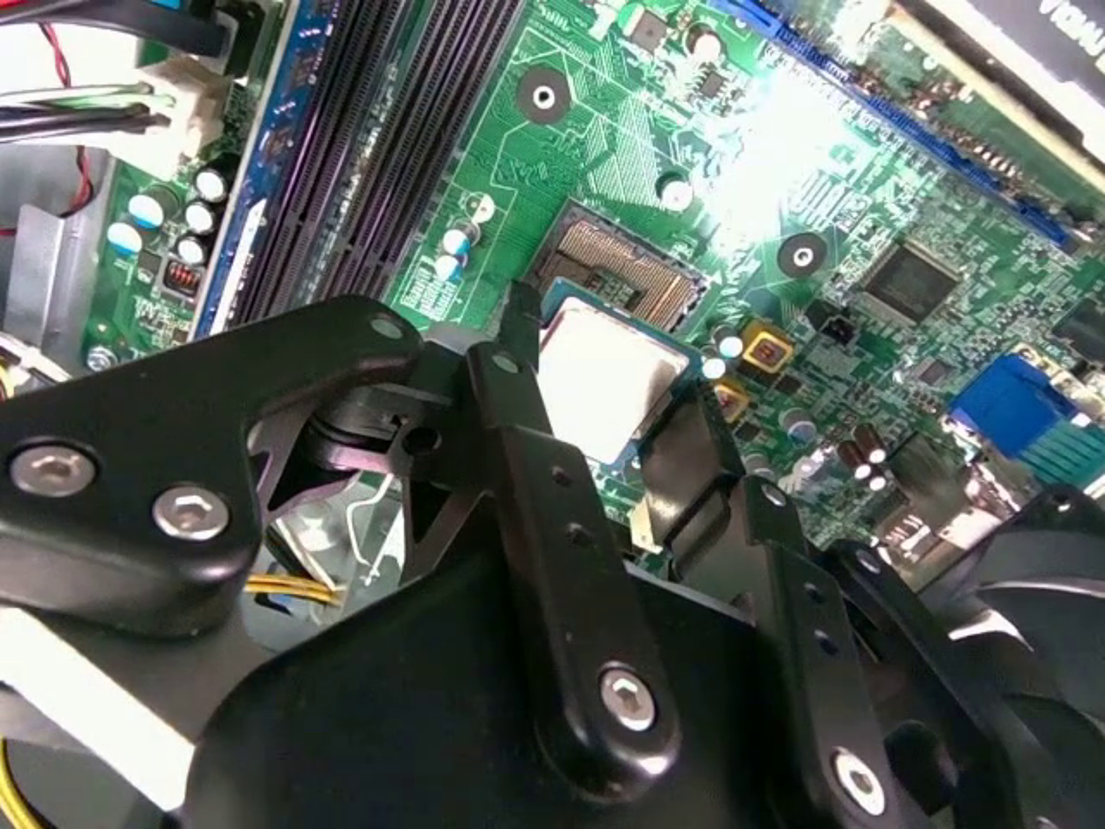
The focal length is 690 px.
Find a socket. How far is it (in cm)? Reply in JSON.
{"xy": [622, 263], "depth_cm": 17.1}
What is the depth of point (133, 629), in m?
0.061
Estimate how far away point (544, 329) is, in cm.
14.2
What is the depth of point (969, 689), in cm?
9.8
